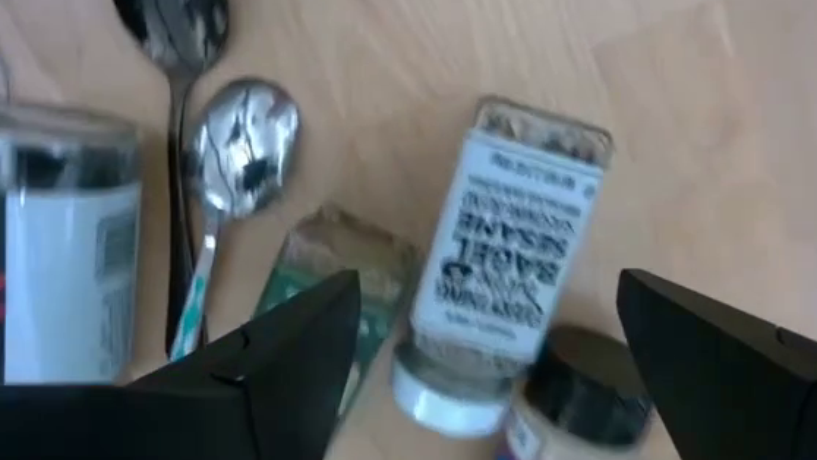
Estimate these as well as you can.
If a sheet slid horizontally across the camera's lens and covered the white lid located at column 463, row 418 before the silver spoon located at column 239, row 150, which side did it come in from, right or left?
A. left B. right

B.

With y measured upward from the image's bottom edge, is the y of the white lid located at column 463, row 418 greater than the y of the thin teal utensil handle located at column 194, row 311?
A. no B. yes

A.

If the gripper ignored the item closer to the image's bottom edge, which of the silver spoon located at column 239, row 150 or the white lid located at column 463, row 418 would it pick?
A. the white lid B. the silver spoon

B.

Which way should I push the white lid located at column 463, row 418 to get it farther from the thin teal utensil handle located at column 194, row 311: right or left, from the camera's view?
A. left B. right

B.

